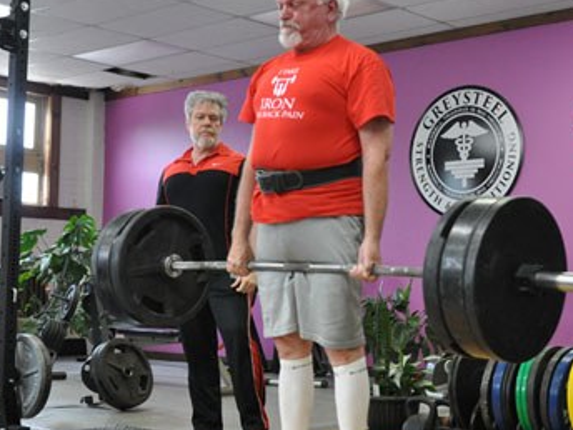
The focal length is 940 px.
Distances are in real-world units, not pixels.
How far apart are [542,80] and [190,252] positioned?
425 centimetres

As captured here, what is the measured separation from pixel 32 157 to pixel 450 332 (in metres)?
7.88

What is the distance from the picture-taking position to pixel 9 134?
3.95m

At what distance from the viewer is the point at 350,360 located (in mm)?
2340

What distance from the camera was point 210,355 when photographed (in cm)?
347

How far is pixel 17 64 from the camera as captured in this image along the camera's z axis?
3.97m

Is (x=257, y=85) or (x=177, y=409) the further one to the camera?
(x=177, y=409)

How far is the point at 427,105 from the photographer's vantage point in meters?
7.01

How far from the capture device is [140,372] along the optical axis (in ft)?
16.5

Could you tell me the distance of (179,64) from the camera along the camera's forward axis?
8.26 metres

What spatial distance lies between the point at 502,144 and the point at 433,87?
30.2 inches

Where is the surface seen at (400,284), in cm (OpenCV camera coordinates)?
(87, 53, 713)

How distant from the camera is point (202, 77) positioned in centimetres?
875

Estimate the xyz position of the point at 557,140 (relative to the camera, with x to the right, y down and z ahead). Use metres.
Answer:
(1.84, -0.50, 6.31)

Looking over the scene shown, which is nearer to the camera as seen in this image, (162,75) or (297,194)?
(297,194)

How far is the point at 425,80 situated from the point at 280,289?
493 centimetres

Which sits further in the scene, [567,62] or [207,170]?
[567,62]

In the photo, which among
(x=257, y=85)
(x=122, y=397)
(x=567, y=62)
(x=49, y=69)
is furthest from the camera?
(x=49, y=69)

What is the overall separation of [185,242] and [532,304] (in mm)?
1140

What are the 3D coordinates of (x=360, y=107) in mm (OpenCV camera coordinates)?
(179, -260, 2271)

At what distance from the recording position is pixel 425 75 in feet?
23.2

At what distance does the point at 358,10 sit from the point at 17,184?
3.38 m

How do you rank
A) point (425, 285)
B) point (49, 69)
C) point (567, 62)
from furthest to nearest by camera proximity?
1. point (49, 69)
2. point (567, 62)
3. point (425, 285)
